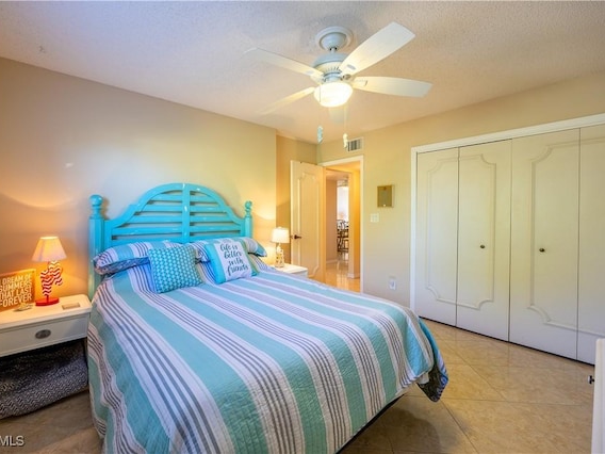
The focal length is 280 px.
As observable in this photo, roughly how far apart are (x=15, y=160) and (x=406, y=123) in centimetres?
380

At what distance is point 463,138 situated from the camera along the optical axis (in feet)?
10.1

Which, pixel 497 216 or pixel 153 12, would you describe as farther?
pixel 497 216

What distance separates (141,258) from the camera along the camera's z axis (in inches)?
87.1

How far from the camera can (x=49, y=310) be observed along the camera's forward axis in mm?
1878

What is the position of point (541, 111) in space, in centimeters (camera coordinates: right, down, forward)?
(213, -103, 262)

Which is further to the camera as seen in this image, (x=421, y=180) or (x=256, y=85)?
(x=421, y=180)

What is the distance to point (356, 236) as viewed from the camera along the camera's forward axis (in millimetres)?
5676

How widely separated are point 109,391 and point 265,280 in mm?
1299

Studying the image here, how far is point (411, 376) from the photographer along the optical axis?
1599 millimetres

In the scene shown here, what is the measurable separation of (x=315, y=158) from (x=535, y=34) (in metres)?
2.98

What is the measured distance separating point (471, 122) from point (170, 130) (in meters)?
3.10

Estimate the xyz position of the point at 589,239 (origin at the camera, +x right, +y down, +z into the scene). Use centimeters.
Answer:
(236, 10, 243)

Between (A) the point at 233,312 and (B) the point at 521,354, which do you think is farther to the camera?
(B) the point at 521,354

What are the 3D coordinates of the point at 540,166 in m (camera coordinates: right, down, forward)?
(2.14, -0.54, 2.64)

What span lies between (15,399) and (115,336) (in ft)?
3.33

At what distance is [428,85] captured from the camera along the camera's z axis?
5.43ft

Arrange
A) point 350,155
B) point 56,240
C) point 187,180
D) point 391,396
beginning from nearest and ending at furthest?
point 391,396, point 56,240, point 187,180, point 350,155

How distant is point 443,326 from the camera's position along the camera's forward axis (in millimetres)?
3268

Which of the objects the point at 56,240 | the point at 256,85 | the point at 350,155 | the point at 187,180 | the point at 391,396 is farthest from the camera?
the point at 350,155

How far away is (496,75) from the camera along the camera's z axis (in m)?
2.37

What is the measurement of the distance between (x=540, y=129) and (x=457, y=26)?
4.94ft

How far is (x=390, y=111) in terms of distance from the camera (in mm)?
3155
